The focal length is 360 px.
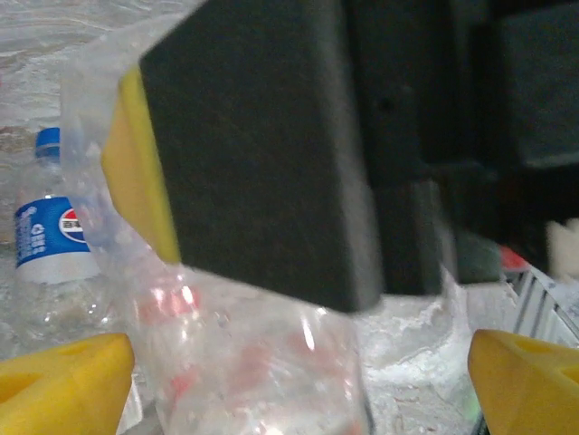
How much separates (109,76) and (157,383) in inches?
12.14

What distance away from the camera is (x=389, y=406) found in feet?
1.177

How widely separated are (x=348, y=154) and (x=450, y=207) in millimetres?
31

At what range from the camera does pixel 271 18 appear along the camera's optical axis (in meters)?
0.050

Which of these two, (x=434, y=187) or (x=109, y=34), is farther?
(x=109, y=34)

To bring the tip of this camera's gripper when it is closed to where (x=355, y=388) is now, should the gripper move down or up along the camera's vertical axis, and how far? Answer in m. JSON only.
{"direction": "down", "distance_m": 0.133}

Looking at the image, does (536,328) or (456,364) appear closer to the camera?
(456,364)

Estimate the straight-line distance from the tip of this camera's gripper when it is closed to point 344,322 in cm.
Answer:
30.0

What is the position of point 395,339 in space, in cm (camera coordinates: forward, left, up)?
(40.2, -11.6, -13.8)

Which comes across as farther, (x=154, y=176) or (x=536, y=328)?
(x=536, y=328)

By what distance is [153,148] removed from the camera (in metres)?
0.061

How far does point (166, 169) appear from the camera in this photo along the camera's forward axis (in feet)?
0.199

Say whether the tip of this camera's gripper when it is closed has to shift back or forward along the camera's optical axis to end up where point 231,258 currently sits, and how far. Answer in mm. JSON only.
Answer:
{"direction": "back", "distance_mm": 33}

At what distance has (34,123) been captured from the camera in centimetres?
31.1

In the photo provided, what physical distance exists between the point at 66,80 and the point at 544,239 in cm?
41.6

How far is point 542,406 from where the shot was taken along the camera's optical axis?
0.219 ft

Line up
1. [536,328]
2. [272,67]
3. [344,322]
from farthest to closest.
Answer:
[536,328], [344,322], [272,67]

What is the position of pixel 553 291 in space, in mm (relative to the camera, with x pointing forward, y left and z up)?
(610, -451, -127)

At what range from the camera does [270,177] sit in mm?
54

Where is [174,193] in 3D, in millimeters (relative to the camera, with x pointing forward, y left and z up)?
(61, 21, 4)

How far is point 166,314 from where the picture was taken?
257mm

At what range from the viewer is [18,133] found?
30.1 centimetres

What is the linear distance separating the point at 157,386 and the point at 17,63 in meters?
0.318

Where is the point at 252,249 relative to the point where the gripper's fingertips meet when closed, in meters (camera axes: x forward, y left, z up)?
(-0.035, 0.008, 0.030)

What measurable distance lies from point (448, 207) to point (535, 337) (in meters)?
0.603

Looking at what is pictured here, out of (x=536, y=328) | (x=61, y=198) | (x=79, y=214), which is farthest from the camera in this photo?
(x=536, y=328)

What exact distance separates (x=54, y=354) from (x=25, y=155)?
29.1 centimetres
